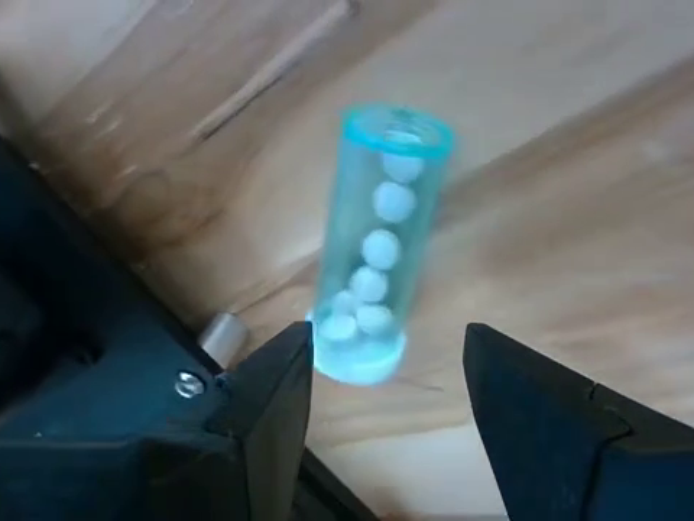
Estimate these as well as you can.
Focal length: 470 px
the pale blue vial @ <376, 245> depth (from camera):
11.7 cm
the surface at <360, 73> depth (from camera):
10.1 cm
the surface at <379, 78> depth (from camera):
10.1 cm
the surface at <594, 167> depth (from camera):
9.8 cm
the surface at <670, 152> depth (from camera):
9.2 cm
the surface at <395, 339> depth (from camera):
13.0 cm
